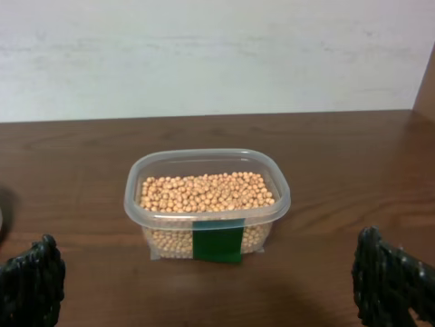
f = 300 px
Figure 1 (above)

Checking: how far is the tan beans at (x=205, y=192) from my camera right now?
Around 0.305 metres.
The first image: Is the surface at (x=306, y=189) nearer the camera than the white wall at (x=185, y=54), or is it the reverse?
That's the surface at (x=306, y=189).
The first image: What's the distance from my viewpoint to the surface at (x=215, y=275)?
Its depth is about 0.286 metres.
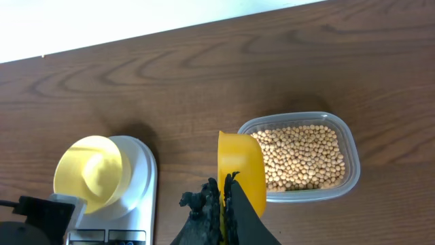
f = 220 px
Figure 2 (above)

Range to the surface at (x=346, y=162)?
I'd say 0.293 metres.
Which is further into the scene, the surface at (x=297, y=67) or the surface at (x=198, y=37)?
It's the surface at (x=198, y=37).
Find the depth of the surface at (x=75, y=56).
About 0.552 metres.
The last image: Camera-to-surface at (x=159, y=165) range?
The depth is 0.407 metres.
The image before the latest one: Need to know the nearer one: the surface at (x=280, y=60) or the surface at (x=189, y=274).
It looks like the surface at (x=189, y=274) is nearer.
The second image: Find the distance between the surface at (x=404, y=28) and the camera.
It's 0.418 metres away.
